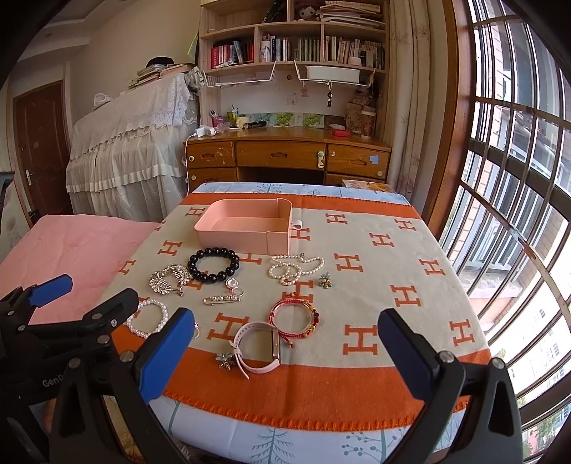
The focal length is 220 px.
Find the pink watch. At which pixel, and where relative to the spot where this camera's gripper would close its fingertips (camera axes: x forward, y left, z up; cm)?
(259, 346), offset (11.9, 3.4, -8.8)

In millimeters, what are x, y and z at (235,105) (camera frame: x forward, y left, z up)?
(1380, 388, 1073)

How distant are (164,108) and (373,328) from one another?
5.075ft

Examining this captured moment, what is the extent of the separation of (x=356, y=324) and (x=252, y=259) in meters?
0.206

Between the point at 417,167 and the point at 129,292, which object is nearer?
the point at 129,292

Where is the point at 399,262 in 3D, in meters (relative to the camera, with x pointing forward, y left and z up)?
(0.368, -0.210, -0.031)

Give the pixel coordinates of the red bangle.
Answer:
[294, 316]

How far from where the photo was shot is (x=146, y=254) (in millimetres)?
386

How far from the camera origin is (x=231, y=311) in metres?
0.290

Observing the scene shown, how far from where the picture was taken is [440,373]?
56 millimetres

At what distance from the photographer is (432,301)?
0.291m

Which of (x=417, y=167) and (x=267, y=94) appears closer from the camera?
(x=417, y=167)

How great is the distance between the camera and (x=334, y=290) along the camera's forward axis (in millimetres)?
322

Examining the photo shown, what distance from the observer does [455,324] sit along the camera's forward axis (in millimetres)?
248

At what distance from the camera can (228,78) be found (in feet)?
4.052

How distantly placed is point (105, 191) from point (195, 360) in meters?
1.712

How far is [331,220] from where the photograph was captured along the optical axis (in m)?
0.481

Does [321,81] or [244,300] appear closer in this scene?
[244,300]

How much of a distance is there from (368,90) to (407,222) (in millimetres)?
1187
